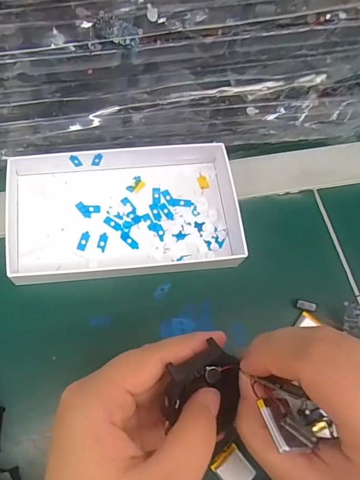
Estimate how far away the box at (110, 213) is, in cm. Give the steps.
Edge pixels: (5, 222), (238, 202)
Actual size ≈ 18.7 cm
Size in the image = √((238 - 5)² + (222 - 202)²) = 234 px
Focal length ≈ 390 px
Depth = focal length × actual size / size in the image = 390 × 18.7 / 234 = 31.2 cm
